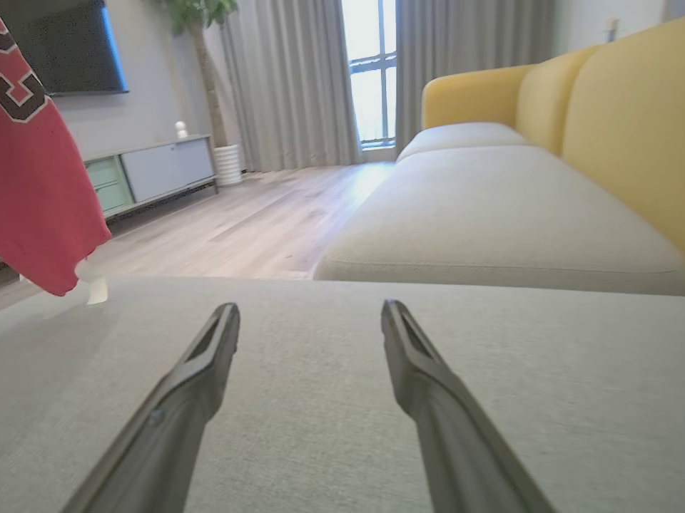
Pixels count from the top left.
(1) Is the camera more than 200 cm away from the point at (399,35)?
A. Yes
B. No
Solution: A
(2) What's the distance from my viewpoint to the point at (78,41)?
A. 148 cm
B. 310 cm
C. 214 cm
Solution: C
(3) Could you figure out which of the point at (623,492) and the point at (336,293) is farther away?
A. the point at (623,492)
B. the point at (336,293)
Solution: B
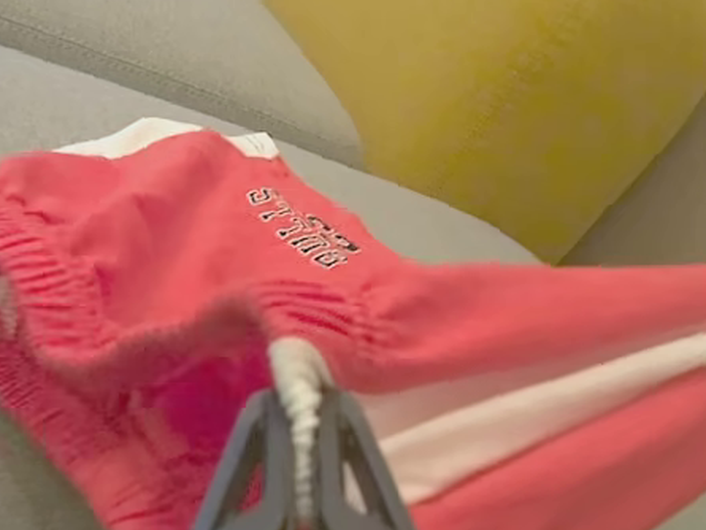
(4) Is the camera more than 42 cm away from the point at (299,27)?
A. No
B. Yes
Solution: B
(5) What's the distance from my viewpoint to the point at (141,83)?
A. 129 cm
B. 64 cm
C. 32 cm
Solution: B
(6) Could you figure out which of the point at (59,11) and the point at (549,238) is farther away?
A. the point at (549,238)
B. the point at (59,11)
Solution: A
